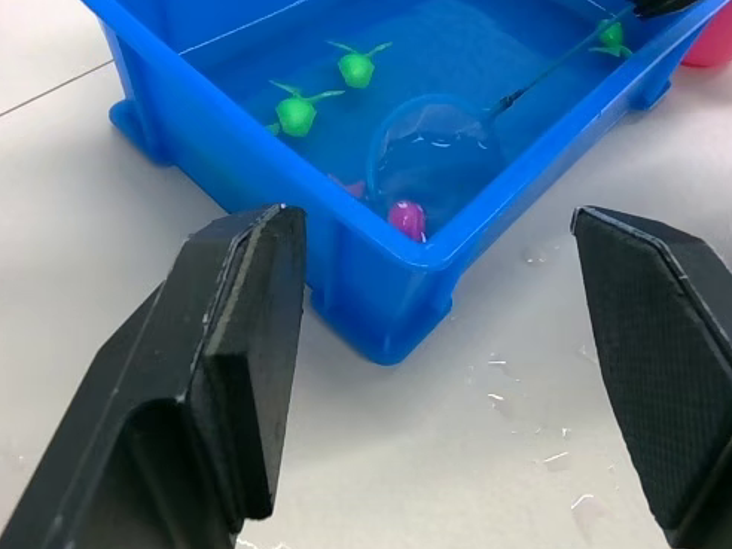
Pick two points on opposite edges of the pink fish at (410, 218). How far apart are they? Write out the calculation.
True size ≈ 1.7 cm
Edges: (392, 205), (424, 228)
Apparent size = sqrt((424 - 392)^2 + (228 - 205)^2) = 39 px
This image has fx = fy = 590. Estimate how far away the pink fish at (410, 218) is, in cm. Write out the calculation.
Depth = focal length * true size / apparent size = 590 * 1.7 / 39 = 25.7 cm
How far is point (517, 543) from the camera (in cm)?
20.4
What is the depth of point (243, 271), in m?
0.07
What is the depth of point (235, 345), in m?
0.06
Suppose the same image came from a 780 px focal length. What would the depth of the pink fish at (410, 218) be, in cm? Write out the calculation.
Depth = focal length * true size / apparent size = 780 * 1.7 / 39 = 34.0 cm
